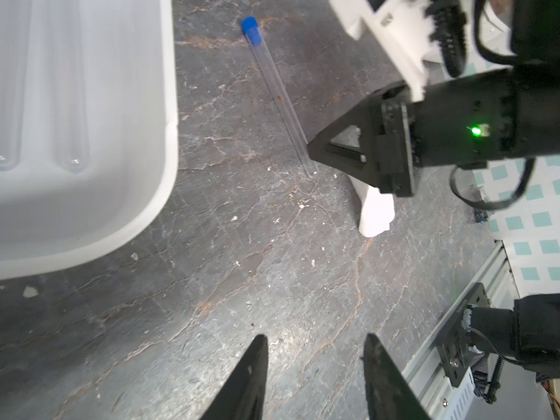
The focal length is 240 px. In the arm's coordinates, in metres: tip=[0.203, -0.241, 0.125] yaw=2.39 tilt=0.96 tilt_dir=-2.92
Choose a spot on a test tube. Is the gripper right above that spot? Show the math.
Test tube: at (250, 27)
Going straight down, the gripper lands at: (216, 319)
Offset right in the image ≈ 0.005 m
Offset up in the image ≈ 0.259 m
Image right, in the arm's axes = (cos(yaw), sin(yaw)) = (cos(2.39), sin(2.39)) = (-0.731, 0.683)
Image up, in the arm's axes = (-sin(yaw), cos(yaw)) = (-0.683, -0.731)
Move = offset right × image right + offset up × image up = 0.005 × (-0.731, 0.683) + 0.259 × (-0.683, -0.731) = (-0.181, -0.186) m
Target = tip + move = (0.203, -0.241) + (-0.181, -0.186) = (0.022, -0.427) m
Length of the move = √((-0.181)² + (-0.186)²) = 0.260 m
Lined up (within 0.02 m)? 0.260 ≥ 0.02, so no
